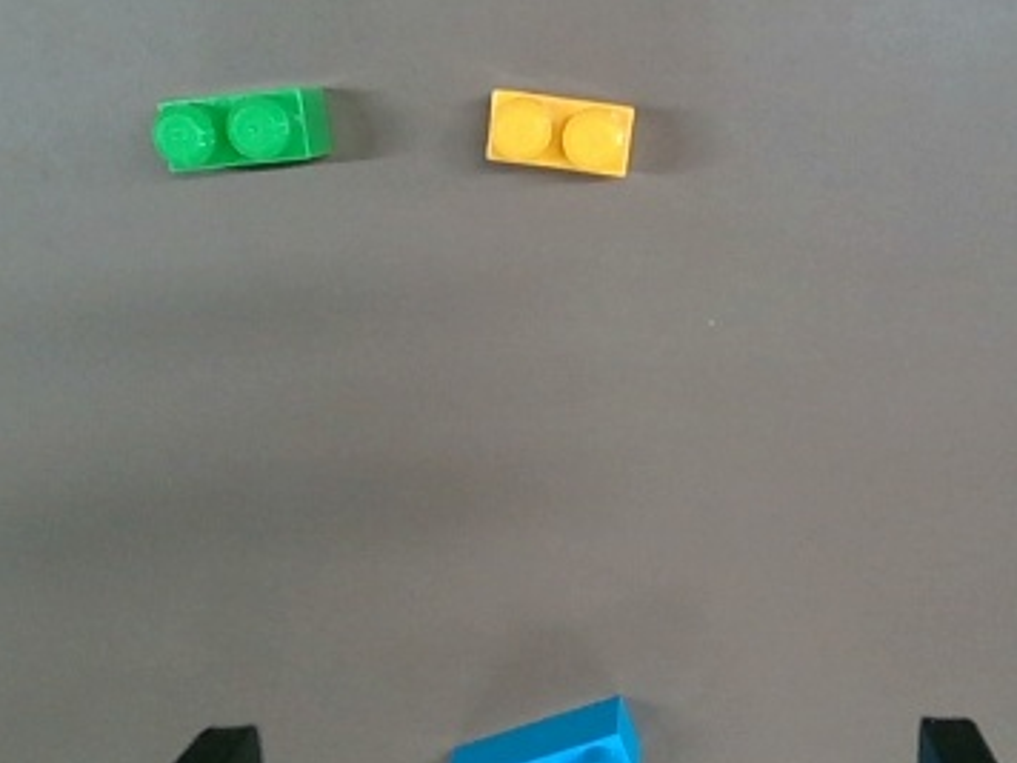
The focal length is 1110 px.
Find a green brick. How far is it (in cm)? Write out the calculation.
Location: (241, 127)
Opposite edges: (152, 138), (326, 121)
Size in pixels = sqrt((326 - 152)^2 + (138 - 121)^2) = 175 px
Actual size: about 7.3 cm
Depth = focal length * actual size / size in pixels = 1110 * 7.3 / 175 = 46.3 cm
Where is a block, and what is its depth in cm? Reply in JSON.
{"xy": [578, 755], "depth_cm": 55.0}
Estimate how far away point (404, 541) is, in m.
0.567
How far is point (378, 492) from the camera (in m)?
0.561
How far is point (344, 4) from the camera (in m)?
0.511
